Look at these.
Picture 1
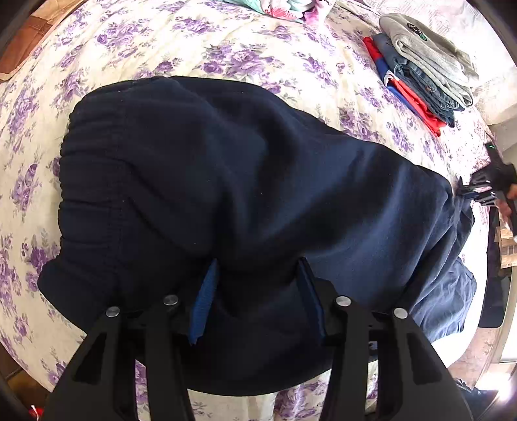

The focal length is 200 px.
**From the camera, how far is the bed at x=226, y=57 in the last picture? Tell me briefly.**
About 15.2 centimeters from the camera.

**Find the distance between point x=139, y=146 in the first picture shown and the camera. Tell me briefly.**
Its depth is about 9.8 centimeters.

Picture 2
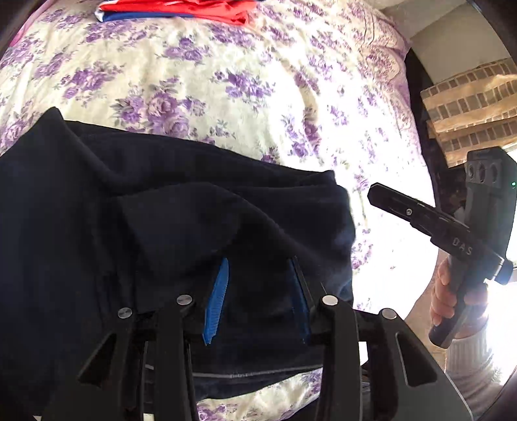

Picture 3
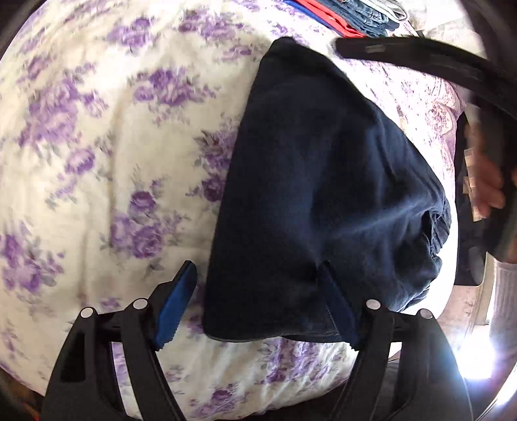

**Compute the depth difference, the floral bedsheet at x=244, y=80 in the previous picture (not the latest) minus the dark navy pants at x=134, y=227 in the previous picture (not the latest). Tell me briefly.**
It's 8.6 centimeters deeper.

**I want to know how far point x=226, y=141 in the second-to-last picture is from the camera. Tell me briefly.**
It's 17.9 centimeters away.

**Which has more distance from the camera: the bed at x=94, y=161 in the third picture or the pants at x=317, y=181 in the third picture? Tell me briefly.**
The pants sits farther back.

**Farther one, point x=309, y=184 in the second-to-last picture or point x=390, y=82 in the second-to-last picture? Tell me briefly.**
That would be point x=390, y=82 in the second-to-last picture.

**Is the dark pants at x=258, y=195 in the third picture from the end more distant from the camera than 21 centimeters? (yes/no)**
no

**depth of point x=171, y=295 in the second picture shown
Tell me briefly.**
11.5 centimeters from the camera.

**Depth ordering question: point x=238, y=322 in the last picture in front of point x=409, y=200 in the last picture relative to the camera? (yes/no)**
yes

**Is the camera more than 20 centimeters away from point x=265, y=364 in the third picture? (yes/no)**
no

